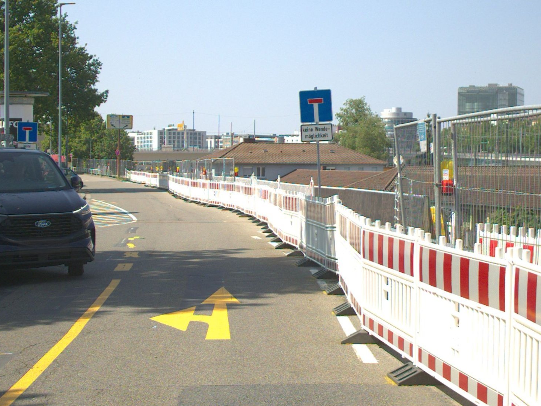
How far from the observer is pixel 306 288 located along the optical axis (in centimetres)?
1651

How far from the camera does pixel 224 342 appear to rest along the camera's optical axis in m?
11.7

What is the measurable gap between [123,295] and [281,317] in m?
3.36

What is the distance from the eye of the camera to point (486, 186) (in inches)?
406

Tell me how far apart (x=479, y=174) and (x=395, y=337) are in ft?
5.30

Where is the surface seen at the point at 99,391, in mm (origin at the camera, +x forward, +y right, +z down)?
(9132, -1235, 1350)

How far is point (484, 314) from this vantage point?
7705 mm

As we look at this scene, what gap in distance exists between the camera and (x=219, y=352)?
1102 centimetres

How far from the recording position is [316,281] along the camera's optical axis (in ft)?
56.8

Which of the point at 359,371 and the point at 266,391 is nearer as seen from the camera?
the point at 266,391

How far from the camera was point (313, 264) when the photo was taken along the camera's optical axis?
1965 cm

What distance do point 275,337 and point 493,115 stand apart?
3285 mm

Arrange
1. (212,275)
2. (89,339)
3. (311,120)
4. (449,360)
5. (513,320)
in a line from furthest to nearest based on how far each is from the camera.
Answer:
(311,120) → (212,275) → (89,339) → (449,360) → (513,320)

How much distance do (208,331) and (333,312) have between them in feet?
6.11

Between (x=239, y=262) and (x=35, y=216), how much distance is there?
13.9 feet

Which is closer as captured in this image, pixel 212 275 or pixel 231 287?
pixel 231 287

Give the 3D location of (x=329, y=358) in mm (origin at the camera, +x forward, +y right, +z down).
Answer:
(10592, 490, 1293)

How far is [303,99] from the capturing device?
76.0 feet

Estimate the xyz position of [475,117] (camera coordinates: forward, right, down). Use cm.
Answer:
(1036, 169, -69)

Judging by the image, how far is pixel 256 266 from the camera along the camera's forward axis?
20.0 meters

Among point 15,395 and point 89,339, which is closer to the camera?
point 15,395

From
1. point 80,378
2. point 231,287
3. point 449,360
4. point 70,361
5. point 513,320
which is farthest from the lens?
point 231,287

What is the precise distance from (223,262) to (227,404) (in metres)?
12.3
